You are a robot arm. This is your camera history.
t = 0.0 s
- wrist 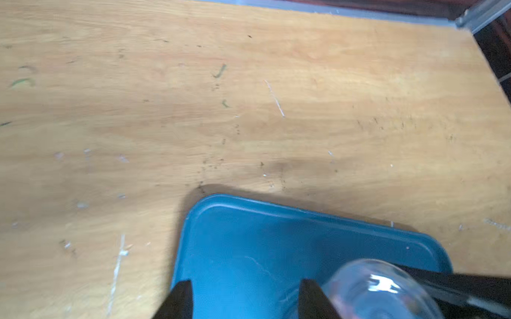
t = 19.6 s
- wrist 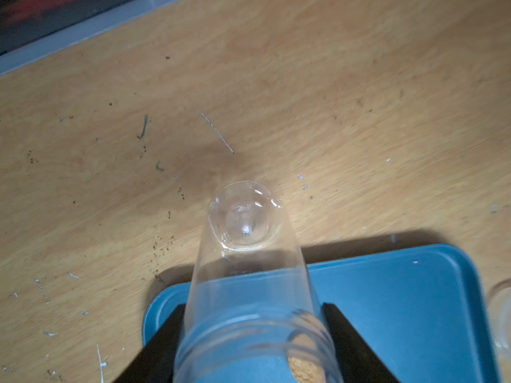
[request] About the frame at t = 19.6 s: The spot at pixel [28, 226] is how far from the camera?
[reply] 19.6 centimetres
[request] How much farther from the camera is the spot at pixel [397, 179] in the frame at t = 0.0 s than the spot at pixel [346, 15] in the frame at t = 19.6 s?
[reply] 10.2 centimetres
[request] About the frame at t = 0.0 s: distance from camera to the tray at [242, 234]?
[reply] 24.6 centimetres
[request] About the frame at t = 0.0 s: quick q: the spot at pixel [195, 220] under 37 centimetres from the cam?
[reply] yes
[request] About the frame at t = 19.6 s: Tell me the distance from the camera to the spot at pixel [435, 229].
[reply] 21.4 centimetres
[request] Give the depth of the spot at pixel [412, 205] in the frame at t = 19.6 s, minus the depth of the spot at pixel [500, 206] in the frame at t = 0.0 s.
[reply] -17.0 centimetres
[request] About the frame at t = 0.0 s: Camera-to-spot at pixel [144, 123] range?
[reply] 25.1 centimetres
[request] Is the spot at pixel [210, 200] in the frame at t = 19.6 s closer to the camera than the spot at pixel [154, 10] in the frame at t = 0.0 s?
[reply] yes
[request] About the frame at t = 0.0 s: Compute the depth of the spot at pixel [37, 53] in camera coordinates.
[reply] 23.9 centimetres
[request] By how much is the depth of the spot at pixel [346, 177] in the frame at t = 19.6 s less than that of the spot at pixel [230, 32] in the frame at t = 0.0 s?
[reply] 11.4 centimetres
